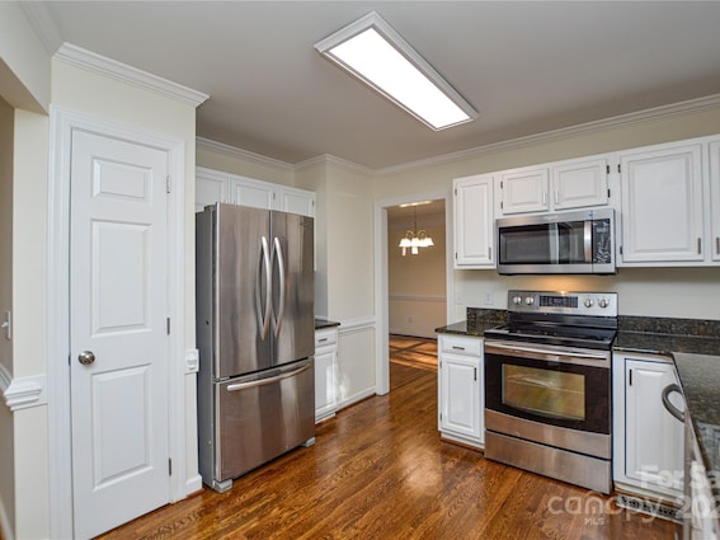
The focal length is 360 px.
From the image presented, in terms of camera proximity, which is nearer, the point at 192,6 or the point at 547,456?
the point at 192,6

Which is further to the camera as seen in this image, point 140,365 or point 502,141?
point 502,141

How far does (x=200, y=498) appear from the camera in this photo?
2.25 meters

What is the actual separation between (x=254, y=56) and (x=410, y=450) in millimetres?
2847

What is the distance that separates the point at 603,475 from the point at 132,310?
2953 mm

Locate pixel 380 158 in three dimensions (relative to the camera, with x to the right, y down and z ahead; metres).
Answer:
(0.21, -1.13, 3.68)

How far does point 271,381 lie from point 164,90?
1.99 meters

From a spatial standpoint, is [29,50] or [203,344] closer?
[29,50]

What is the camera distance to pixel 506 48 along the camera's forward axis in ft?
6.13

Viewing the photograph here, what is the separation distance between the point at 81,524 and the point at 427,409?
9.02 feet

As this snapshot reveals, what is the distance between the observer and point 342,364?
3.71 m

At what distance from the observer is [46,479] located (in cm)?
177

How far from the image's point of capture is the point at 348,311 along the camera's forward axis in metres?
3.82

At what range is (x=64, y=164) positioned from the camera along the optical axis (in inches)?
72.5

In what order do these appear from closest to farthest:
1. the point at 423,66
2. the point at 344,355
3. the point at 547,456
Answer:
1. the point at 423,66
2. the point at 547,456
3. the point at 344,355

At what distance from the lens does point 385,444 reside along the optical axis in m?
2.92

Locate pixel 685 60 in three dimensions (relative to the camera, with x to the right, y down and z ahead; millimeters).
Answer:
(1782, -1147, 1959)

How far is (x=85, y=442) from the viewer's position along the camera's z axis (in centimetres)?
190

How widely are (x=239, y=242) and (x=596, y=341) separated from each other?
2371 mm

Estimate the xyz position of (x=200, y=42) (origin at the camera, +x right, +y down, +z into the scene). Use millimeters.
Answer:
(-800, -1139, 1833)

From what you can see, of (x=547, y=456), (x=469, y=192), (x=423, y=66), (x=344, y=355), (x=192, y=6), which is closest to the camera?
(x=192, y=6)

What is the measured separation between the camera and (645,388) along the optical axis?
2.08 meters

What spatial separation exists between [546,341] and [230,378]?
6.85ft
